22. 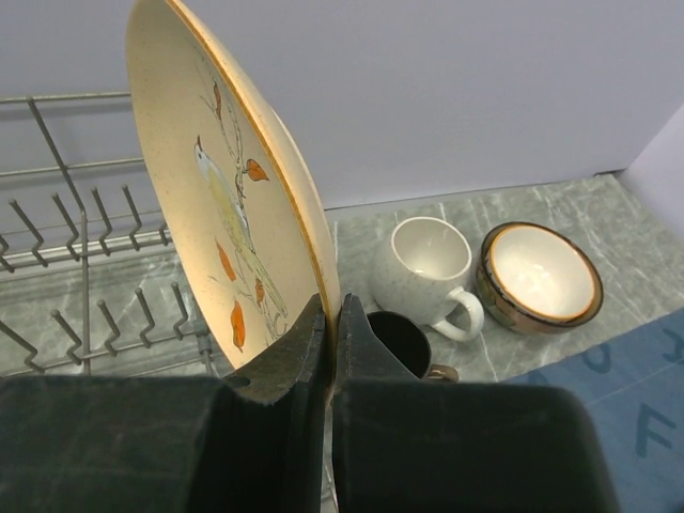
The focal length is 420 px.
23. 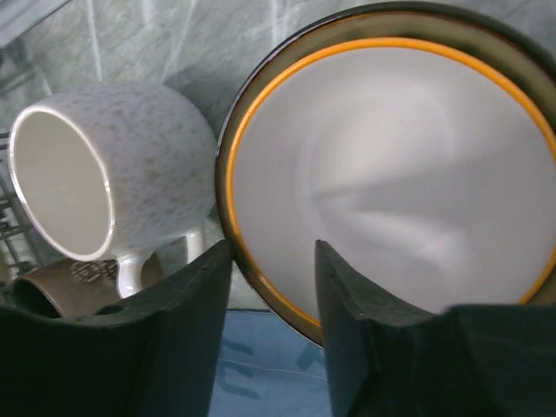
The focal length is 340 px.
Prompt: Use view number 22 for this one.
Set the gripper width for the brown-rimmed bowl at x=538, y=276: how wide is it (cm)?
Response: Probably around 13.2 centimetres.

